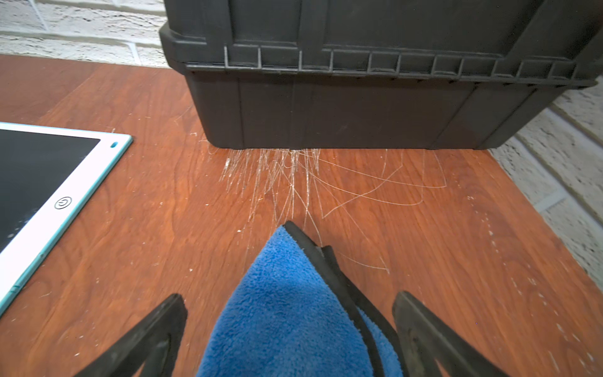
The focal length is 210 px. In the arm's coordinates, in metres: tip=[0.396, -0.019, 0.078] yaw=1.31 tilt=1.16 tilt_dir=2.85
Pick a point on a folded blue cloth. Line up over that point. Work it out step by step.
Folded blue cloth: at (271, 326)
Where the gripper would land: (287, 325)
Offset right in the image: about -0.010 m
Offset up in the image: about -0.001 m
Image right, in the arm's axes = (cos(yaw), sin(yaw)) = (cos(1.31), sin(1.31)) = (0.258, 0.966)
Image up, in the arm's axes = (-sin(yaw), cos(yaw)) = (-0.966, 0.258)
Move = offset right * image right + offset up * image up = -0.010 * (0.258, 0.966) + (-0.001) * (-0.966, 0.258) = (-0.002, -0.010) m
Goal = tip + move = (0.396, -0.019) + (-0.002, -0.010) = (0.394, -0.029) m
Length of the move = sqrt((-0.002)^2 + (-0.010)^2) = 0.010 m
Lined up already (within 0.02 m)? 0.010 < 0.02, so yes
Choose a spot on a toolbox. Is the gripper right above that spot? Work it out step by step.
Toolbox: at (359, 97)
Where the gripper would land: (287, 325)
Offset right in the image: about 0.059 m
Offset up in the image: about 0.163 m
Image right, in the arm's axes = (cos(yaw), sin(yaw)) = (cos(1.31), sin(1.31)) = (0.258, 0.966)
Image up, in the arm's axes = (-sin(yaw), cos(yaw)) = (-0.966, 0.258)
Move = offset right * image right + offset up * image up = 0.059 * (0.258, 0.966) + 0.163 * (-0.966, 0.258) = (-0.142, 0.099) m
Goal = tip + move = (0.396, -0.019) + (-0.142, 0.099) = (0.254, 0.080) m
Length of the move = sqrt((-0.142)^2 + 0.099^2) = 0.173 m
Lined up (within 0.02 m)? 0.173 >= 0.02, so no
